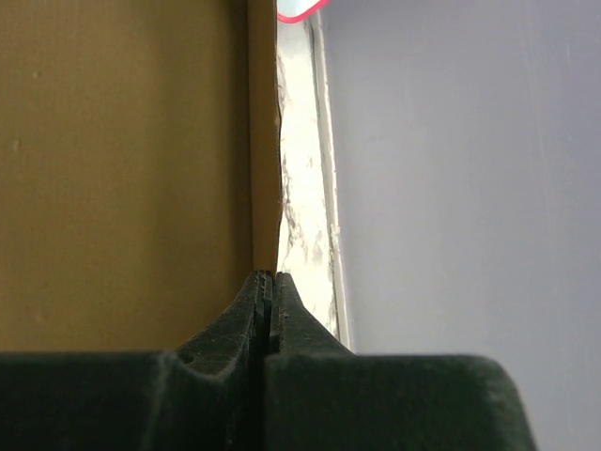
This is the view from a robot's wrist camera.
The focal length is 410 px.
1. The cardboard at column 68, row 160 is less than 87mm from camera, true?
Nope.
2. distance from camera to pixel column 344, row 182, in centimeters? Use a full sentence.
Relative to the camera, pixel column 344, row 182 sits at a depth of 54.4cm.
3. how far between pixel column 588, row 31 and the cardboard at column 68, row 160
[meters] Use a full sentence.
The distance separating pixel column 588, row 31 and the cardboard at column 68, row 160 is roughly 0.437m.
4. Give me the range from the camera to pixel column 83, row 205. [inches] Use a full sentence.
The distance between the lens and pixel column 83, row 205 is 7.5in.
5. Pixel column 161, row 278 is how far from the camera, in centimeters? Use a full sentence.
Pixel column 161, row 278 is at a depth of 19.6cm.
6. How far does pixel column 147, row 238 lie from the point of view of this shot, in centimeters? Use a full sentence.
Seen from the camera, pixel column 147, row 238 lies at a depth of 19.5cm.
